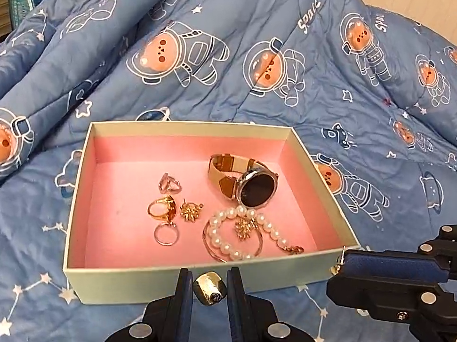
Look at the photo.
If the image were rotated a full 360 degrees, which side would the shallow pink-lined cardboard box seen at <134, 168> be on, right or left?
left
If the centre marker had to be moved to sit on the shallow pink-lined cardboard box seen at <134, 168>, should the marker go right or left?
left
